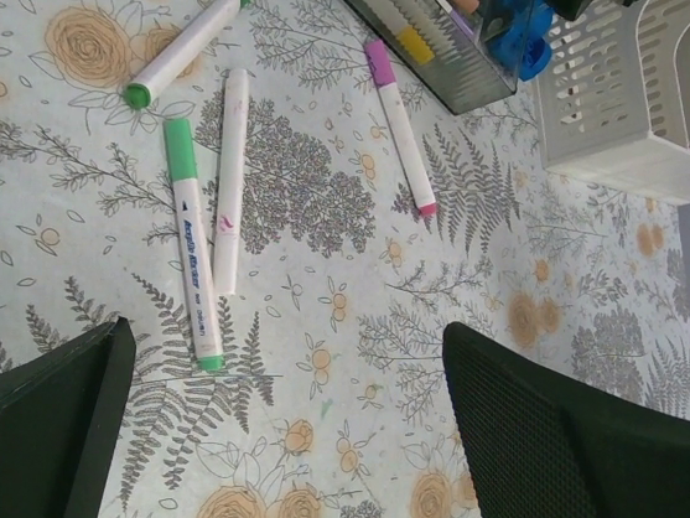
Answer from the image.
How far off is the green-capped marker at [195, 35] from the white marker at [229, 181]? Tell me briefly.
Best guess: 77 millimetres.
Is distance camera to the pink marker at [399, 125] smaller than 800 millimetres? Return a boolean.
true
How far off is the white marker at [229, 181] from whoever took this picture? Tell me briefly.
About 269 millimetres from the camera.
What distance is the green-capped marker at [195, 35] from the camera at? Tell me briefly.
Approximately 266 millimetres.
Give the depth of the green marker at [192, 243] relative to the camera. Tell me briefly.
About 249 millimetres.
Depth order question: does pixel [91, 27] come after pixel [504, 259] going away from the camera? Return a boolean.
false
whether pixel [93, 352] is farther from the viewer than pixel [122, 441]
Return a boolean.
false
